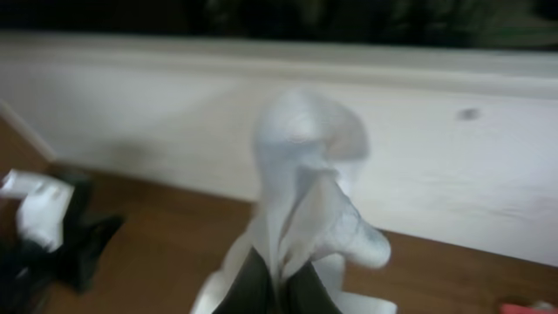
**Question:** Estimate how far from the lens the point at x=30, y=213 is. Give it in m.
**Answer:** Relative to the camera, the point at x=30, y=213 sits at a depth of 0.284m.

**Question:** How much distance separates the camera from the point at x=104, y=157, in m?
**Answer:** The depth of the point at x=104, y=157 is 0.776m.

**Question:** Give me the range from the camera to the point at x=312, y=43. Give it in m.
**Answer:** Looking through the camera, the point at x=312, y=43 is about 0.390m away.

**Question:** camera to the point at x=506, y=268 distance pls
Give it in m.
**Answer:** The point at x=506, y=268 lies at roughly 0.543m from the camera.

**Question:** the point at x=390, y=26 or the point at x=186, y=133 nearer to camera
**Answer:** Looking at the point at x=390, y=26 and the point at x=186, y=133, what sits nearer the lens is the point at x=390, y=26.

**Question:** Distance, the point at x=186, y=133 to the point at x=30, y=213, in m?
**Answer:** Measured point to point, the point at x=186, y=133 and the point at x=30, y=213 are 0.323m apart.

